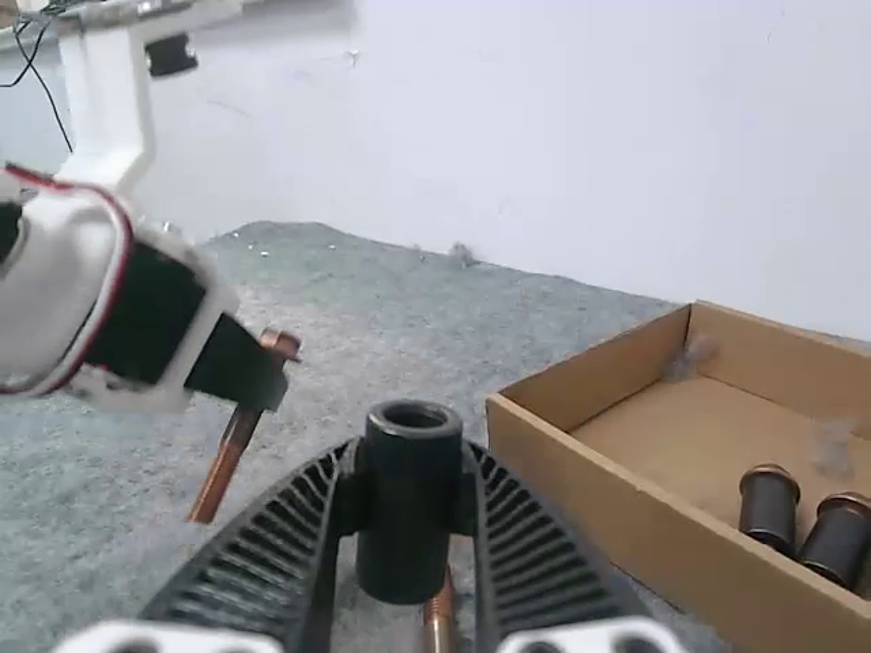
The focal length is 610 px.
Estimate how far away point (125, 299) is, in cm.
14.6
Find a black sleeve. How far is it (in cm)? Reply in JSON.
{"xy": [410, 508], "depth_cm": 11.6}
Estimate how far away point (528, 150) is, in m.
0.489
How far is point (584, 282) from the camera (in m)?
0.496
